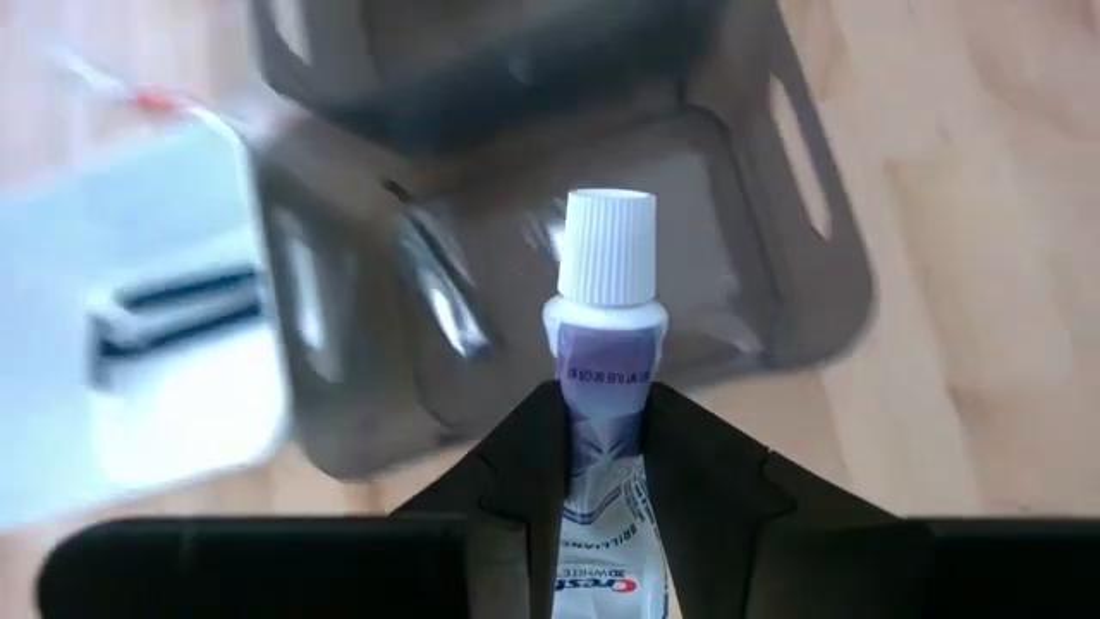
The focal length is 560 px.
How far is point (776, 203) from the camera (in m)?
0.218
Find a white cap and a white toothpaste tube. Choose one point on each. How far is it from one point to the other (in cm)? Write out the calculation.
White cap: at (609, 260), depth ≈ 8.6 cm
White toothpaste tube: at (605, 317), depth ≈ 8.6 cm
Gap in the image plane ≈ 0.9 cm
Depth gap = 8.6 − 8.6 = 0.0 cm
Straight-line distance = √(gap in the image plane² + depth gap²) = √(0.9² + 0.0²) = 0.9 cm
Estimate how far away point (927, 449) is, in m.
0.219
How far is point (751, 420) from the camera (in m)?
0.234
